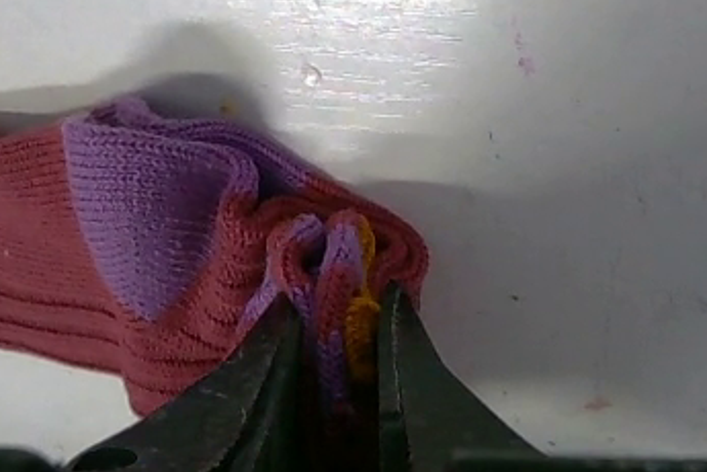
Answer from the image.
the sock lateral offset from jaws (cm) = left: 4.4
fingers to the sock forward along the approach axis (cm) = 1.4
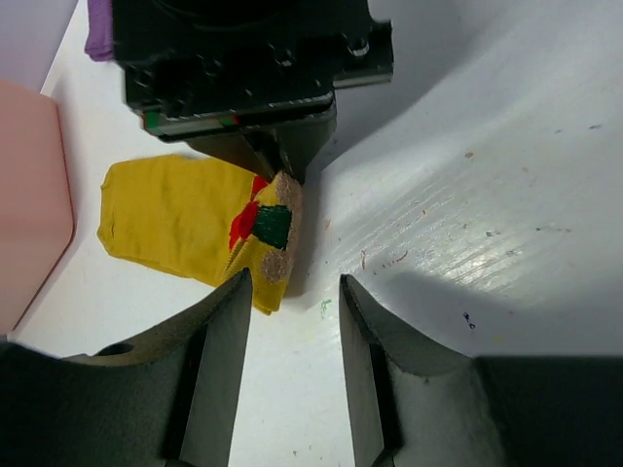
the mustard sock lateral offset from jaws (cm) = left: 6.4
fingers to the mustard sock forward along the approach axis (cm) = 8.1
